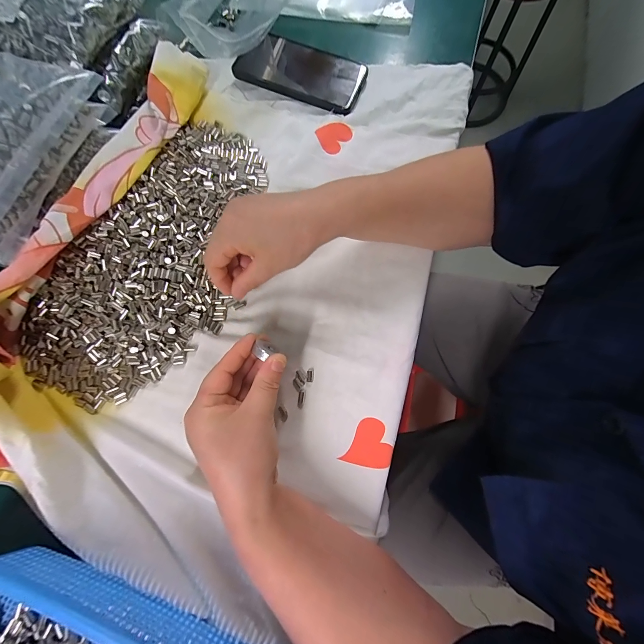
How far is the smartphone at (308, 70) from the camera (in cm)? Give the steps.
Edges: (238, 56), (358, 98)
Physical size across the line of sight ≈ 16.2 cm
Size in the image = √((358 − 238)² + (98 − 56)²) = 127 px
Focal length ≈ 300 px
Distance = focal length × physical size ÷ size in the image = 300 × 16.2 ÷ 127 = 38.3 cm
